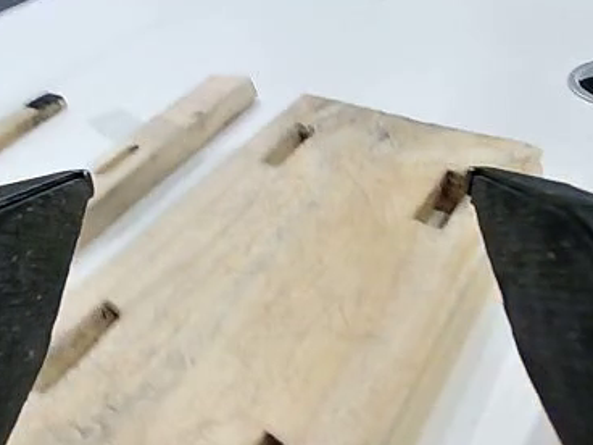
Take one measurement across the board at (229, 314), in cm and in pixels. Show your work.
Actual size ≈ 14.0 cm
Edge pixels: (110, 266), (435, 399)
Apparent size = √((435 - 110)² + (399 - 266)²) = 351 px
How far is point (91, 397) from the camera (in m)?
0.17
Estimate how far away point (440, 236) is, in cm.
19.4
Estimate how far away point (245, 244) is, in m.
0.21
